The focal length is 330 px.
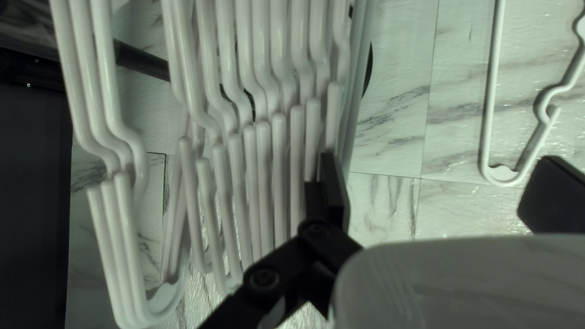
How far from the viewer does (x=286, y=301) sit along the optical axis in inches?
4.02

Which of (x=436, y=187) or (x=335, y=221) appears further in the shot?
(x=436, y=187)

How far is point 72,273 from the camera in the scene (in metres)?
0.48

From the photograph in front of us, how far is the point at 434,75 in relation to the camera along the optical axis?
1.090 ft

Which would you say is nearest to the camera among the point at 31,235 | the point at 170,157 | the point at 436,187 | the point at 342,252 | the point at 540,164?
the point at 342,252

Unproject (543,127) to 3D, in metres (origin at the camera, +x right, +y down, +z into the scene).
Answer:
(0.228, -0.042, 0.305)

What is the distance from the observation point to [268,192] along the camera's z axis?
16.4cm

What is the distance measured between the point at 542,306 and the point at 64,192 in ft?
2.22

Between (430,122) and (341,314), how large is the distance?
0.995ft

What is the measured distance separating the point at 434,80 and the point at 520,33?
0.271 ft

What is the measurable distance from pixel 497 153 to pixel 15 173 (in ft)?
2.12

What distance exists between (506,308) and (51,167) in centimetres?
66.5

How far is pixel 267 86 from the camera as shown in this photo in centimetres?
15.0

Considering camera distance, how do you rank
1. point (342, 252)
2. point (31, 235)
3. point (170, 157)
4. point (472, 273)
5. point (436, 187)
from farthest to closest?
1. point (31, 235)
2. point (170, 157)
3. point (436, 187)
4. point (342, 252)
5. point (472, 273)

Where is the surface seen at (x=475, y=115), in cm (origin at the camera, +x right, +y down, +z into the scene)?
(17.6, -5.6, 32.3)

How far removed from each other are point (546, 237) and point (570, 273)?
1.2 centimetres

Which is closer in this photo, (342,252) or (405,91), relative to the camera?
(342,252)

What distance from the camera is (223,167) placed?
0.16m

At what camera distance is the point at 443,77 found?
330mm

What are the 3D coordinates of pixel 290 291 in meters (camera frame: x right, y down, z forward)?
(-0.001, 0.036, 0.102)

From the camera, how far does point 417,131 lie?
0.34 m

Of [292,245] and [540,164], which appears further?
[540,164]

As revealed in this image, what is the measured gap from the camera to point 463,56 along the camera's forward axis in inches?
12.74
